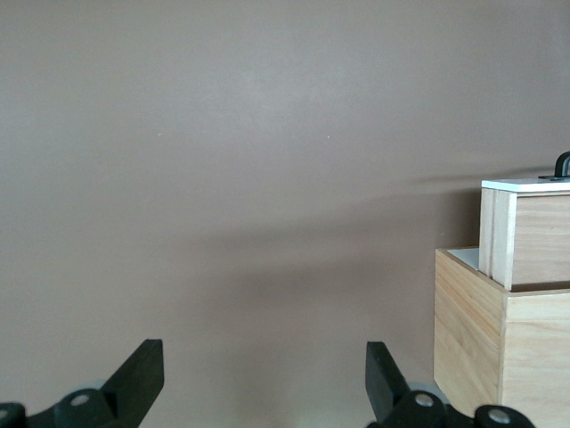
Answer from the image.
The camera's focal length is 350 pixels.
The point at (541, 222) to the casing at (494, 339), how far in centimeters?
Answer: 15.7cm.
What distance separates the casing at (494, 339) from the camera in centimeters?
Answer: 43.3cm.
The point at (553, 145) to the point at (439, 125), how far in centimeters?
Answer: 19.7cm.
What's the depth to the point at (439, 125) in centimeters?
Answer: 56.5cm.
The point at (17, 160) and the point at (250, 386): distance in centimeters?
Answer: 57.1cm.
How far are the point at (255, 311) and the point at (289, 280) from each other in centimeters?
Answer: 8.5cm.
is the point at (541, 222) more distant from the lens than the point at (553, 145)
Answer: No.
